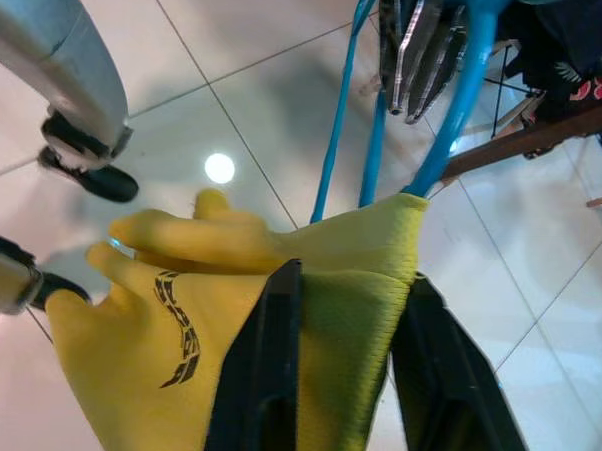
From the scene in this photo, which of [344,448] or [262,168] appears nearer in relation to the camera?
[344,448]

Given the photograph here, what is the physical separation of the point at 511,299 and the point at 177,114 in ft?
3.236

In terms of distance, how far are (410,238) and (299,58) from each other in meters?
0.969

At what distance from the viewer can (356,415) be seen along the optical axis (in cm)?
8.3

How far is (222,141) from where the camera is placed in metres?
0.886

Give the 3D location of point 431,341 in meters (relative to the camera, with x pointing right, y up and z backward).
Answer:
(0.025, -0.022, -0.075)

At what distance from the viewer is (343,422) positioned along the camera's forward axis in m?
0.084

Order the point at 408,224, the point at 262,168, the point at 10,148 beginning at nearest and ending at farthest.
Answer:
the point at 408,224
the point at 10,148
the point at 262,168

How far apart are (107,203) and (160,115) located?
214 mm

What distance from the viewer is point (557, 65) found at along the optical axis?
2.351ft

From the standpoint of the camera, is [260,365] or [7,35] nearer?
[260,365]

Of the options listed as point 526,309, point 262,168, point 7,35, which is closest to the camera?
point 7,35

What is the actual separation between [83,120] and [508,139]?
786mm

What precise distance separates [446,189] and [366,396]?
3.519 feet

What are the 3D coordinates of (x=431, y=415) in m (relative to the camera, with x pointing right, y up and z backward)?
(0.023, -0.033, -0.070)

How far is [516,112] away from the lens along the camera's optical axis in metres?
0.915

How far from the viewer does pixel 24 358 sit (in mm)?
678

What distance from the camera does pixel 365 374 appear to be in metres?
0.082

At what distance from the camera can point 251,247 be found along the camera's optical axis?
15.5 centimetres

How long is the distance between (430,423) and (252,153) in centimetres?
86.7

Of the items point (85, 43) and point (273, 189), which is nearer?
point (85, 43)

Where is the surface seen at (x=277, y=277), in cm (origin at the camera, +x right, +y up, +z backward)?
(-0.5, -1.2, -9.1)

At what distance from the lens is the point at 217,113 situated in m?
0.889
